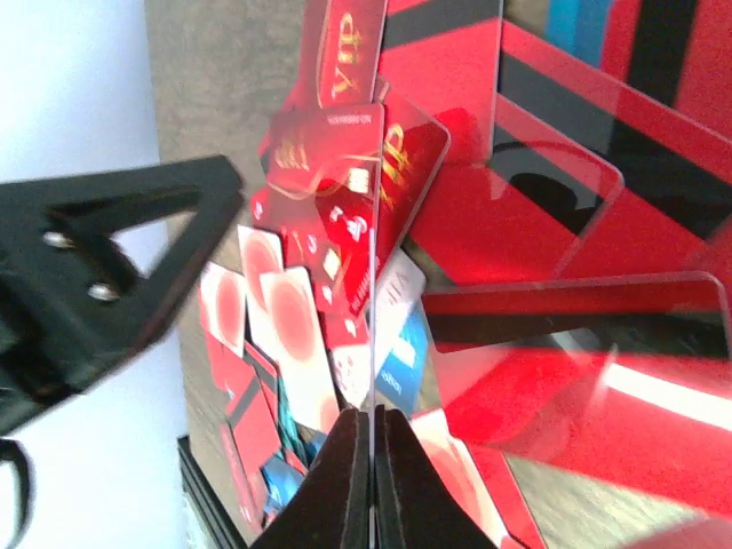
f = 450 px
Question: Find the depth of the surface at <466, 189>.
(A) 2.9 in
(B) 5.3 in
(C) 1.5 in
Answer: (B) 5.3 in

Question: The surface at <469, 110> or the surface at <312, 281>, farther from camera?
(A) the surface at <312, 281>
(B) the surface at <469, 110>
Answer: (A) the surface at <312, 281>

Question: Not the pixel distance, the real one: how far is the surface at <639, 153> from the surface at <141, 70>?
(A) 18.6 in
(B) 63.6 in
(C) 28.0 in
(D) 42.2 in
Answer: (A) 18.6 in

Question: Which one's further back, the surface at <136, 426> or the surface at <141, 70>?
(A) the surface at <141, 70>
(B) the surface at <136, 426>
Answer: (B) the surface at <136, 426>

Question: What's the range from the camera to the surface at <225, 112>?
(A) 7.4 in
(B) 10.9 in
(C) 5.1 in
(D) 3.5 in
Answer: (B) 10.9 in

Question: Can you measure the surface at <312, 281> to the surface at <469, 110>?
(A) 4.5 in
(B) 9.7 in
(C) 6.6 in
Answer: (A) 4.5 in

